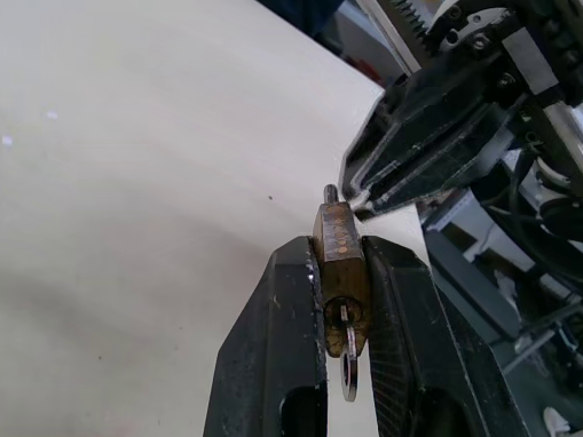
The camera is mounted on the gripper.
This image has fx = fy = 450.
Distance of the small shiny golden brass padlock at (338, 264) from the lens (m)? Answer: 0.089 m.
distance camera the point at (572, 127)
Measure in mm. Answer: Around 130 mm.
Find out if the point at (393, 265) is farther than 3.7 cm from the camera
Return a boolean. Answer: true
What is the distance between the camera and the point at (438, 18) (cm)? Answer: That's 15.0 cm.
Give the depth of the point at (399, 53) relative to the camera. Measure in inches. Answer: Looks like 6.0 in.
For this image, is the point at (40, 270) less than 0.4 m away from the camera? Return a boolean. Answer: true
